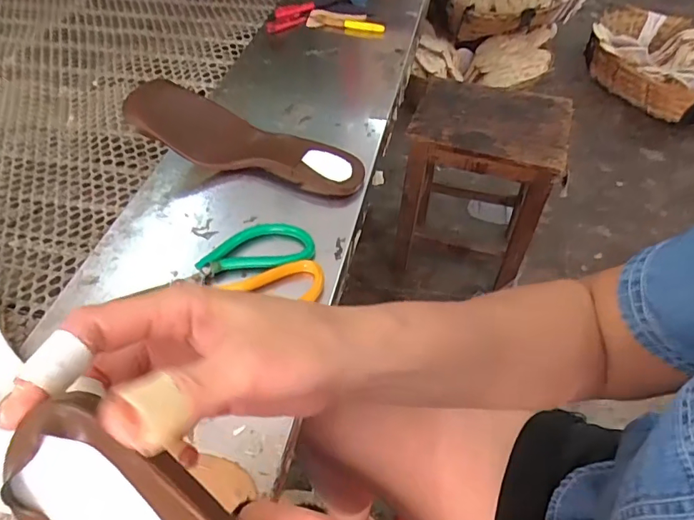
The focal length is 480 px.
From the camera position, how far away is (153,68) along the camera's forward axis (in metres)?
0.699

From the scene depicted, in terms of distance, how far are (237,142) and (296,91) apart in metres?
0.154

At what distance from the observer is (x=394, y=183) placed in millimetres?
1495

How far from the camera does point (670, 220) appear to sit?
1474 millimetres

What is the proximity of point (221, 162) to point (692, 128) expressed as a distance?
5.711ft

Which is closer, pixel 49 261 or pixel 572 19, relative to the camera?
pixel 49 261

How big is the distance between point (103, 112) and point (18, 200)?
16.0 cm

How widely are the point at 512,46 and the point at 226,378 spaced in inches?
71.40

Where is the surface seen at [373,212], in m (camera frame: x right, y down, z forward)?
(0.081, -0.146, 1.469)

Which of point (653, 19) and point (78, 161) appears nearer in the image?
point (78, 161)

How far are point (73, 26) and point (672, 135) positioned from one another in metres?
1.774

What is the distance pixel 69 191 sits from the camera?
1.761 ft

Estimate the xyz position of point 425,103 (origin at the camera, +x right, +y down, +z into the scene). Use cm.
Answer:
(17.0, -33.9, 103.6)

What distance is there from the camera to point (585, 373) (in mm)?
305

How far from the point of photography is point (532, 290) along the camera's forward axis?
0.314 m

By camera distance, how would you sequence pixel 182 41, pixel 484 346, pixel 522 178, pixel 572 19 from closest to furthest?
pixel 484 346 → pixel 182 41 → pixel 522 178 → pixel 572 19

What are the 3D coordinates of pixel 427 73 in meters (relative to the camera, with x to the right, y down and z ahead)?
(0.290, -0.672, 1.723)

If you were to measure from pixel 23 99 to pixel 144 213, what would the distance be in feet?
1.096

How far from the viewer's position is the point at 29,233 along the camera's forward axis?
0.499m

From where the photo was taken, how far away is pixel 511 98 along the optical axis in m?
1.067

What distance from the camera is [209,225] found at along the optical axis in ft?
1.531

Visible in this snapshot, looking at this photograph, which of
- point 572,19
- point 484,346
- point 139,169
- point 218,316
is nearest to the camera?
point 218,316

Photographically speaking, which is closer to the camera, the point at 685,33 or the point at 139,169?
the point at 139,169
